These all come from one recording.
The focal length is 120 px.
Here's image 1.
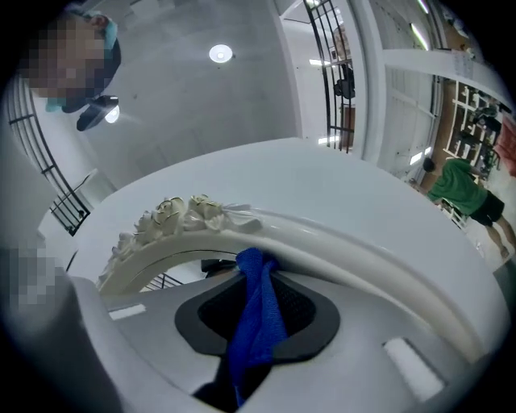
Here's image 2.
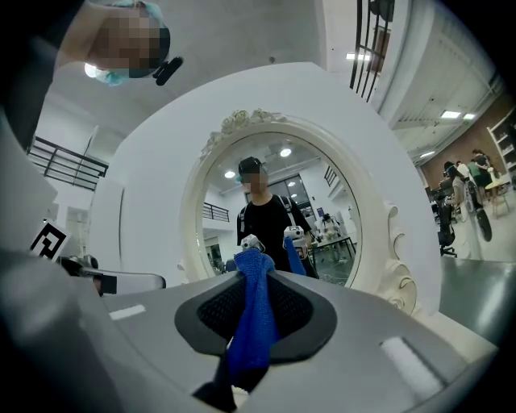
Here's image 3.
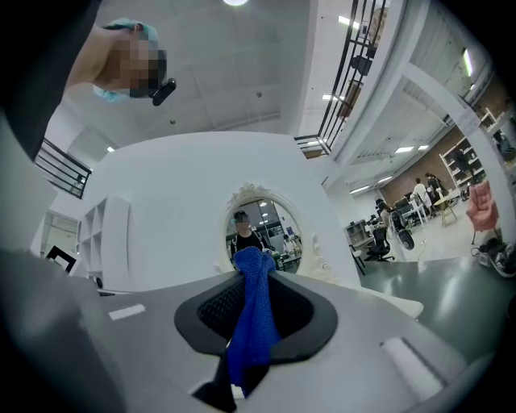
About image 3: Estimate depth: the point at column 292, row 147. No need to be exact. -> Around 94 centimetres.
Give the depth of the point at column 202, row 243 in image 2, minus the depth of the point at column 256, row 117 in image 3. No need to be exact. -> -361 centimetres.
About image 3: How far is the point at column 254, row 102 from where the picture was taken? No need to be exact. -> Around 343 centimetres.
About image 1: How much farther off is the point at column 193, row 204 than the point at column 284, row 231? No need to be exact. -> Around 4 centimetres.
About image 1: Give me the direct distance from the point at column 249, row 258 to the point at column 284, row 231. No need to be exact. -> Around 4 centimetres.
